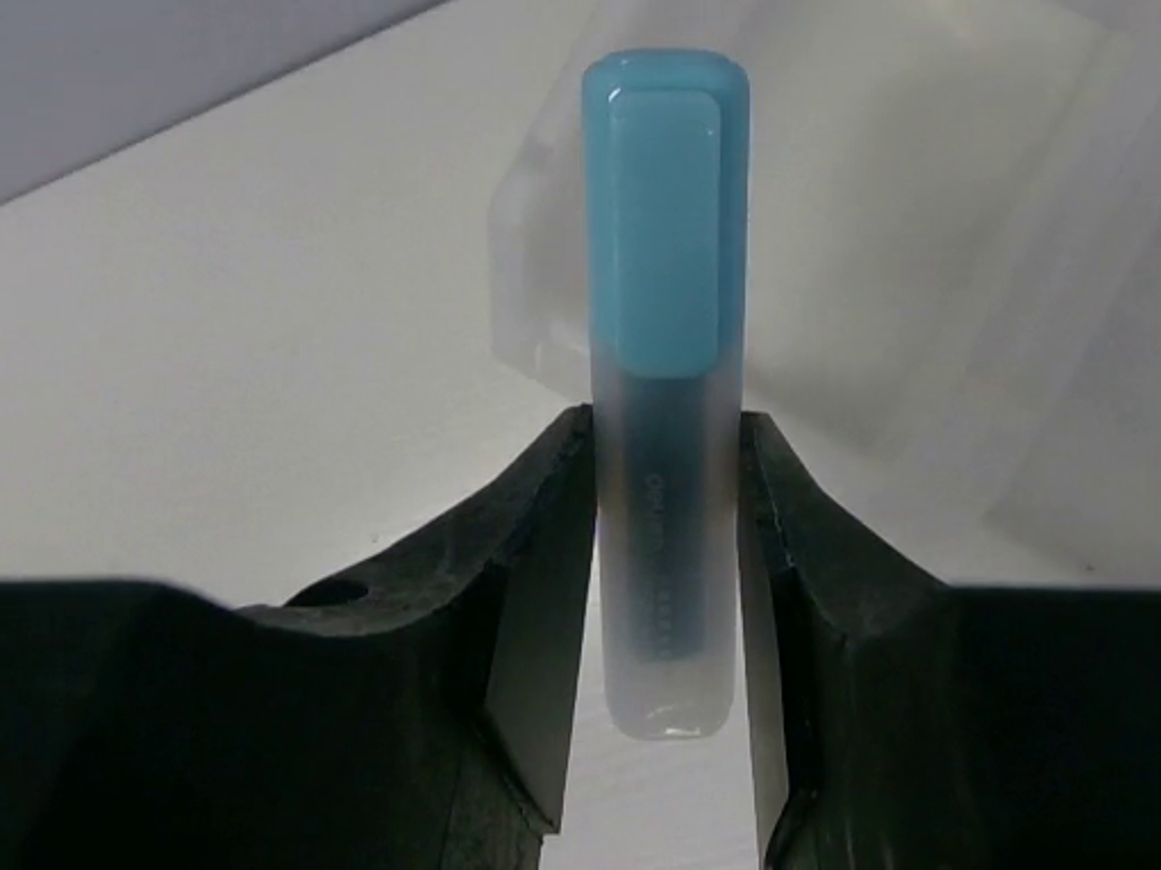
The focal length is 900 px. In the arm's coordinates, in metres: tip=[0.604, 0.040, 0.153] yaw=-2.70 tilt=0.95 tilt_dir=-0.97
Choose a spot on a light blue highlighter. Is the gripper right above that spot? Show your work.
Light blue highlighter: at (669, 369)
Where the gripper would land: (667, 432)
Gap right in the image ≈ 0.006 m
Gap up in the image ≈ 0.010 m
Image right, in the arm's axes = (cos(yaw), sin(yaw)) = (cos(-2.70), sin(-2.70)) = (-0.904, -0.427)
Image up, in the arm's axes = (-sin(yaw), cos(yaw)) = (0.427, -0.904)
Move = gap right · image right + gap up · image up = 0.006 · (-0.904, -0.427) + 0.010 · (0.427, -0.904) = (-0.001, -0.012) m
Goal = tip + move = (0.604, 0.040) + (-0.001, -0.012) = (0.603, 0.028) m
Length of the move = √((-0.001)² + (-0.012)²) = 0.012 m
Lined up (within 0.02 m)? 0.012 < 0.02, so yes
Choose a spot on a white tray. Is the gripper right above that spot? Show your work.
White tray: at (957, 119)
Where the gripper would land: (667, 432)
Gap right in the image ≈ 0.054 m
Gap up in the image ≈ 0.085 m
Image right, in the arm's axes = (cos(yaw), sin(yaw)) = (cos(-2.70), sin(-2.70)) = (-0.904, -0.427)
Image up, in the arm's axes = (-sin(yaw), cos(yaw)) = (0.427, -0.904)
Move = gap right · image right + gap up · image up = 0.054 · (-0.904, -0.427) + 0.085 · (0.427, -0.904) = (-0.013, -0.100) m
Goal = tip + move = (0.604, 0.040) + (-0.013, -0.100) = (0.591, -0.060) m
Length of the move = √((-0.013)² + (-0.100)²) = 0.101 m
Lined up (within 0.02 m)? 0.101 ≥ 0.02, so no
